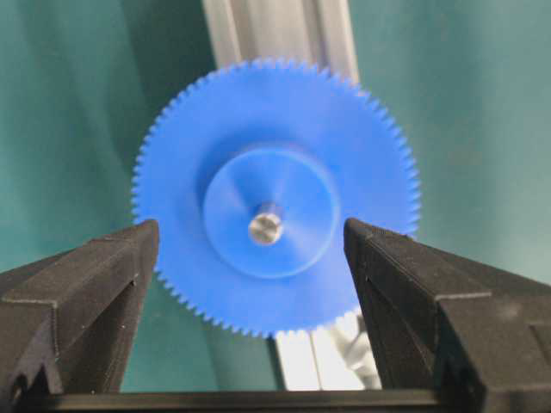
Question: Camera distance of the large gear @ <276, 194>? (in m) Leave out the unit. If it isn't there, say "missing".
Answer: 0.223

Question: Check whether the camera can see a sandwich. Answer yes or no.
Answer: No.

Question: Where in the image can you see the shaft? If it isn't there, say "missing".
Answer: <265, 229>

